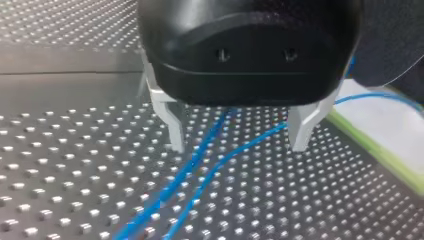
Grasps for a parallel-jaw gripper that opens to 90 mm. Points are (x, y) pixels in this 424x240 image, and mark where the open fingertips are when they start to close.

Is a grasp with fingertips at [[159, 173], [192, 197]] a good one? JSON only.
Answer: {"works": true}

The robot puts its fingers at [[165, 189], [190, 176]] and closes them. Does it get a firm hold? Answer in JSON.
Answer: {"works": false, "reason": "slips"}

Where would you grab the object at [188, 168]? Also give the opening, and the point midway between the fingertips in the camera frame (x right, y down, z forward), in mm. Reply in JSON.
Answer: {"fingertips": [[161, 178], [188, 195]], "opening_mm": 29, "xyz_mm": [-36, 51, 267]}

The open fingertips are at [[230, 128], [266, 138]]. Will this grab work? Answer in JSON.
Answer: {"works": false, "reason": "misses"}

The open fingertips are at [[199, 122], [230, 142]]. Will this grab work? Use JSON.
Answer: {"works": true}

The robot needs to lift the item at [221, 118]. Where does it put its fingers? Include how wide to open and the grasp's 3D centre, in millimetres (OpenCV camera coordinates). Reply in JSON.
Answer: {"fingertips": [[197, 125], [230, 142]], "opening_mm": 42, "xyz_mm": [-2, 5, 348]}

